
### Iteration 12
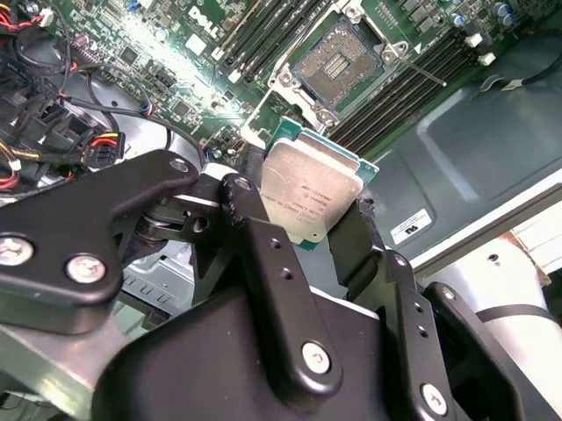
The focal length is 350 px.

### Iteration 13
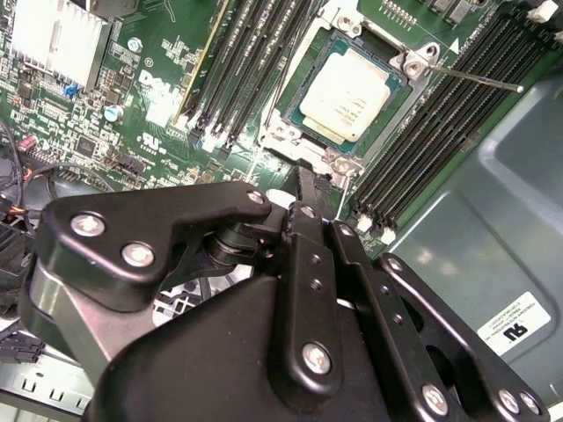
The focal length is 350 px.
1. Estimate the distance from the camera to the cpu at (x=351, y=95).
approximately 0.202 m
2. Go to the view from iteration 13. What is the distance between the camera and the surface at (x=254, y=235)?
approximately 0.113 m
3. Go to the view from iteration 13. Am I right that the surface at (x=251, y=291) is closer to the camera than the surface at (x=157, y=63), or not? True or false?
true
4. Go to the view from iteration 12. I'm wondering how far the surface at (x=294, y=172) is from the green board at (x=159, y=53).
approximately 0.213 m
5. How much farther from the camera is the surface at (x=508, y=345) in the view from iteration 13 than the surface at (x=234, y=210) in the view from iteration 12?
0.046 m
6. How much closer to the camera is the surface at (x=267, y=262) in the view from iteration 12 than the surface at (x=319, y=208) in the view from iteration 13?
0.058 m
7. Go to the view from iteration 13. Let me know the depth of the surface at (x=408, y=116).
approximately 0.214 m
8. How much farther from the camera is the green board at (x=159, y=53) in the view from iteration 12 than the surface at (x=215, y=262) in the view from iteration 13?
0.177 m
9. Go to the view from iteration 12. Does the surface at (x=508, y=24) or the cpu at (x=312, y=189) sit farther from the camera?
the surface at (x=508, y=24)
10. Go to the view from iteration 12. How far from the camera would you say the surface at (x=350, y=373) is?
approximately 0.072 m
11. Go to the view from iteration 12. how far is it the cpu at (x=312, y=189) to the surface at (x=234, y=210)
approximately 0.053 m
